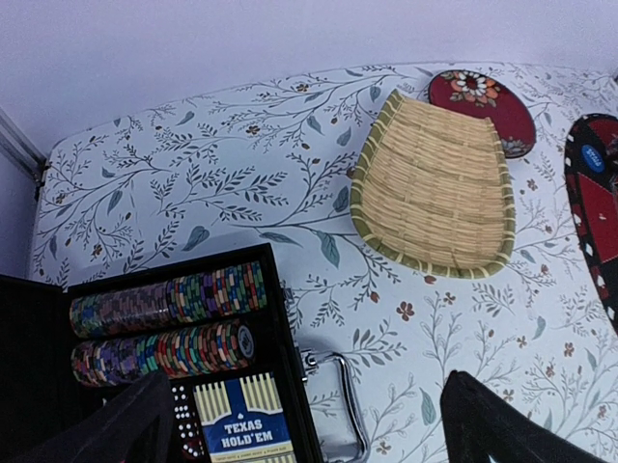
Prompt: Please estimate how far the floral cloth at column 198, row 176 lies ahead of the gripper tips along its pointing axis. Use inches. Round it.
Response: ~11 in

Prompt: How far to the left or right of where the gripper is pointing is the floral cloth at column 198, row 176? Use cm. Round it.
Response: Left by 12 cm

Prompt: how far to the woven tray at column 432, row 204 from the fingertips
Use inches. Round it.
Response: ~11 in

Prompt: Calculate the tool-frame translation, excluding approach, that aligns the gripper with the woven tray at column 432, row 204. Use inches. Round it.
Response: Right by 5 in; down by 1 in

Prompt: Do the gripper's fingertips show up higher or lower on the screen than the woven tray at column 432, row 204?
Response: Lower

